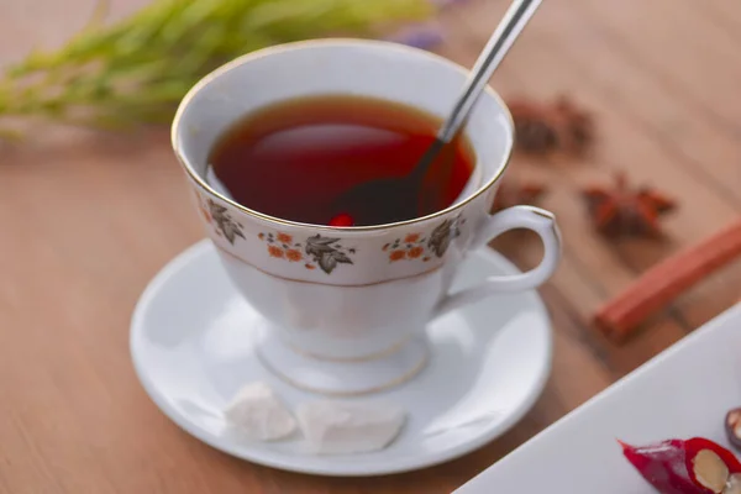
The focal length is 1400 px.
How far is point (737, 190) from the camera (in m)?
0.503
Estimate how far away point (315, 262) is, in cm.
37.7
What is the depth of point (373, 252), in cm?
37.5
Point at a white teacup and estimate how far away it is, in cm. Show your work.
Position in the image: (351, 269)
Edge pixels: (292, 43), (403, 380)
Size in the image = √((403 - 292)² + (380 - 43)²) = 355 px
Actual size ≈ 10.2 cm
Depth = focal length · actual size / size in the image = 1400 · 10.2 / 355 = 40.2 cm
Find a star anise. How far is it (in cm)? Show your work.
Position in the image: (626, 209)
Edge pixels: (587, 204), (673, 209)
Size in the image = √((673 - 587)² + (209 - 204)²) = 86 px
Actual size ≈ 3.0 cm
Depth = focal length · actual size / size in the image = 1400 · 3.0 / 86 = 48.8 cm
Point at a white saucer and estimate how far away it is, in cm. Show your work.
Position in the image: (435, 400)
Edge pixels: (131, 352), (542, 385)
Size in the image = √((542 - 131)² + (385 - 352)²) = 412 px
Actual size ≈ 12.3 cm
Depth = focal length · actual size / size in the image = 1400 · 12.3 / 412 = 41.8 cm
